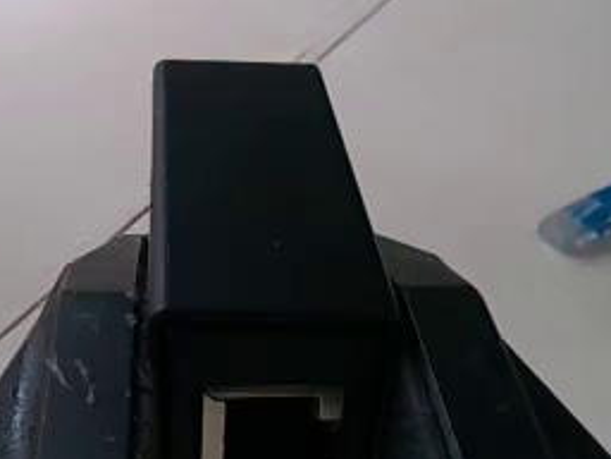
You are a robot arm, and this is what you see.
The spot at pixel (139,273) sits 7.7 centimetres from the camera.
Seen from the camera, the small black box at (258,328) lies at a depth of 6.8 centimetres.
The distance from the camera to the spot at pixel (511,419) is 6.7 centimetres.
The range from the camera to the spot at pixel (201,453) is 7.2 centimetres.
